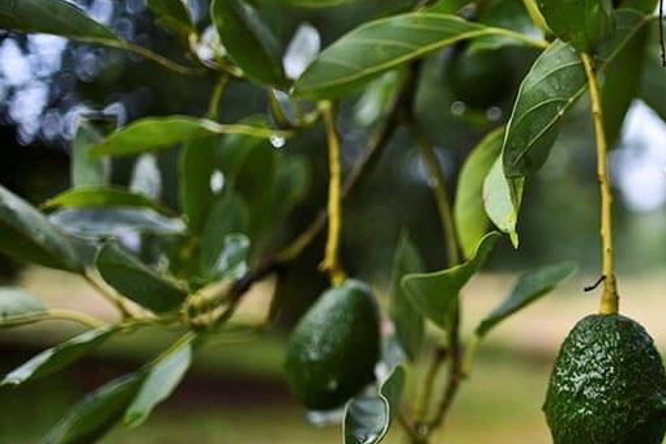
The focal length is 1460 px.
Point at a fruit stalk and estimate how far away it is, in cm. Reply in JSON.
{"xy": [605, 192], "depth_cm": 79.9}
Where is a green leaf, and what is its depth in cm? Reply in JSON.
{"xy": [384, 50], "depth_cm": 87.3}
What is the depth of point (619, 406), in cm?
80.5
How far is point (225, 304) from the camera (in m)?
1.14
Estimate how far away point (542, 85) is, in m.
0.82
